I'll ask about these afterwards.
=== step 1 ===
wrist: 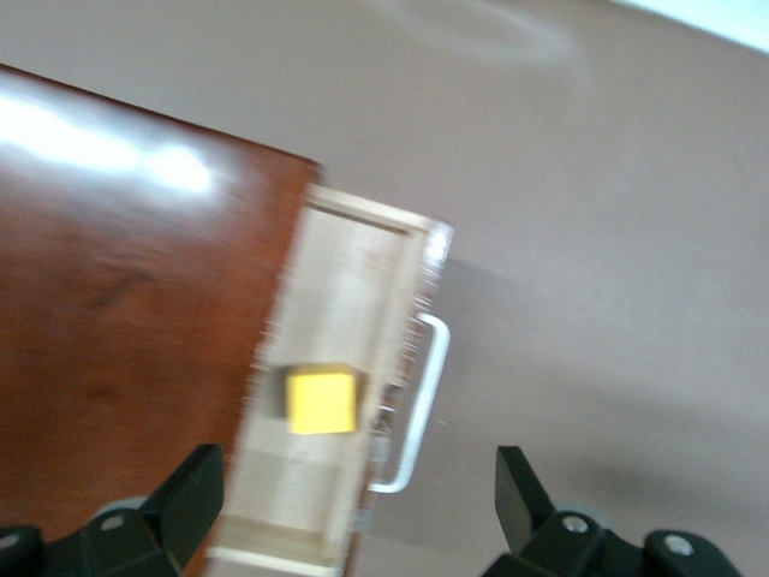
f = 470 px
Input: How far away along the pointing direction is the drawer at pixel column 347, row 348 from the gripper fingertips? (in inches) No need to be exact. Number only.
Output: 11
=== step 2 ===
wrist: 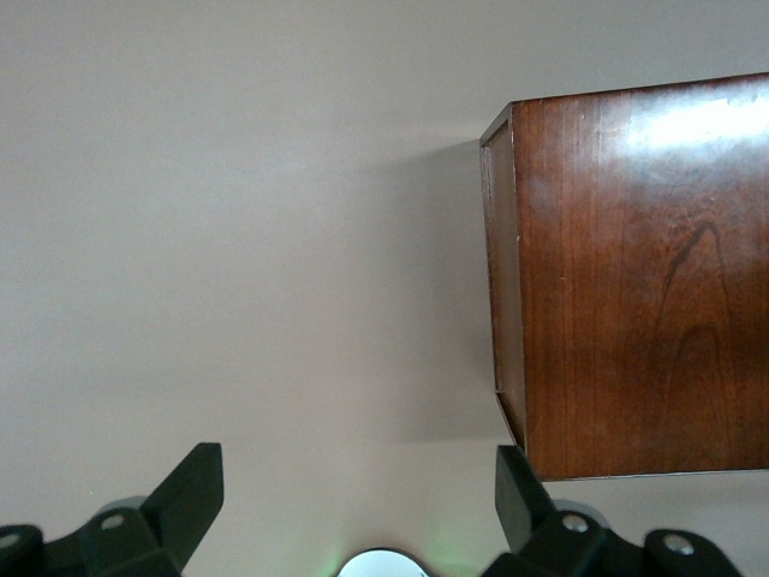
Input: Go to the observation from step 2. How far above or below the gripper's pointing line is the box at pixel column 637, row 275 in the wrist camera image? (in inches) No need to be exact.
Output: up by 2
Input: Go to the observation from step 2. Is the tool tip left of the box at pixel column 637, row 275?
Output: yes
